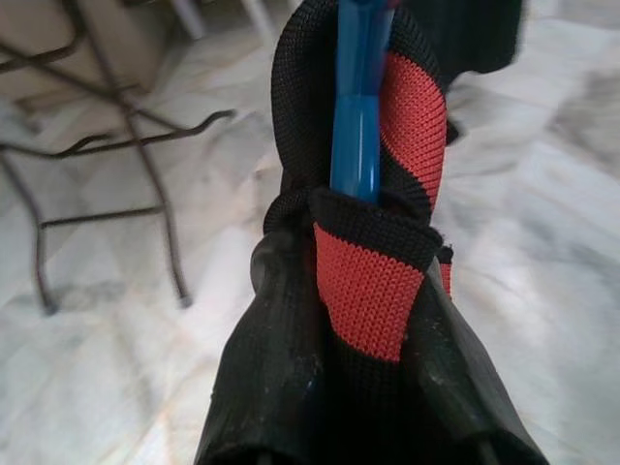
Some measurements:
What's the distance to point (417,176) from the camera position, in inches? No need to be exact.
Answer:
Approx. 3 in.
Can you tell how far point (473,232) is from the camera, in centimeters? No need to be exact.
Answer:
Approx. 80 cm.
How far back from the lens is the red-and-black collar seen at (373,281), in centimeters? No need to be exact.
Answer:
Approx. 6 cm.
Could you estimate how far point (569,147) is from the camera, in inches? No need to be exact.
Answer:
Approx. 33 in.
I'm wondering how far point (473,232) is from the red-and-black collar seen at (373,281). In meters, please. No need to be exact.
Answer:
Approx. 0.82 m.
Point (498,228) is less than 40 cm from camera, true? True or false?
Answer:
False.
